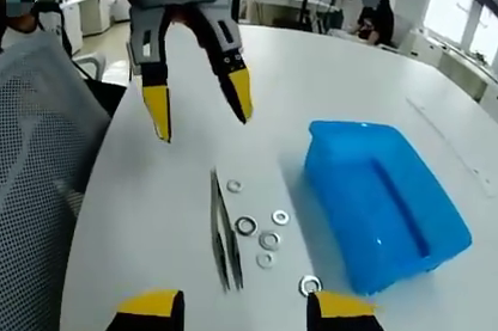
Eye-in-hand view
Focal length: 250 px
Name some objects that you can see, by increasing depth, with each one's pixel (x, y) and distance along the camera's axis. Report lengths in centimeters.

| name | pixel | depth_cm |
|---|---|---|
| metal tweezers | [230, 255] | 19.2 |
| metal washer | [265, 259] | 19.2 |
| metal washer | [269, 240] | 20.6 |
| metal washer | [246, 226] | 21.3 |
| metal washer | [279, 216] | 22.4 |
| blue plastic tray | [392, 220] | 23.0 |
| gray mesh chair | [402, 26] | 177.6 |

